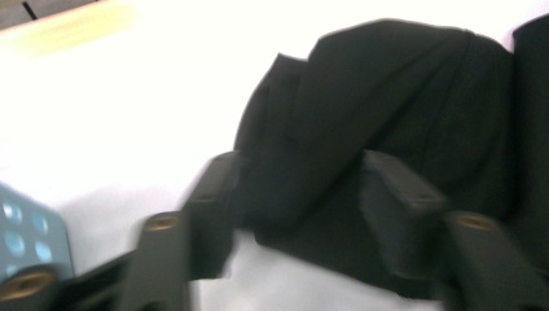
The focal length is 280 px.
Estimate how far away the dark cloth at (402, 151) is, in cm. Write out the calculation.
True span ≈ 16.6 cm
Edges: (251, 100), (515, 190)
Span in the image = √((515 − 251)² + (190 − 100)²) = 279 px
Depth = focal length × true span / span in the image = 280 × 16.6 / 279 = 16.7 cm
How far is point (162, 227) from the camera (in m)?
0.066
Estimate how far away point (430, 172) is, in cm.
16.1
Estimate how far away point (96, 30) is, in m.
0.244
